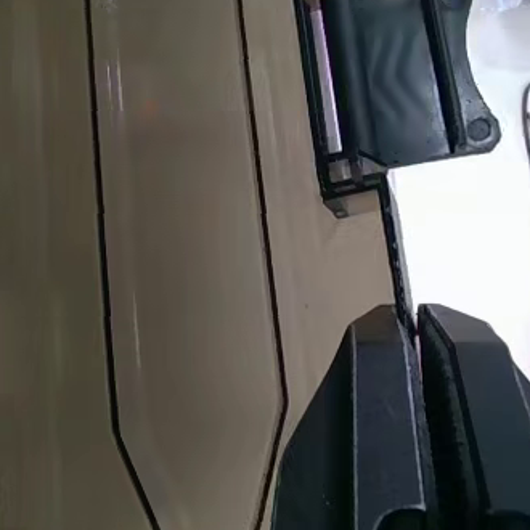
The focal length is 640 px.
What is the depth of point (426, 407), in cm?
7.8
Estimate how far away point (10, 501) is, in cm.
15.1
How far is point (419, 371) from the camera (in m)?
0.08
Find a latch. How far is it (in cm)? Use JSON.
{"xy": [395, 101], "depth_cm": 10.8}
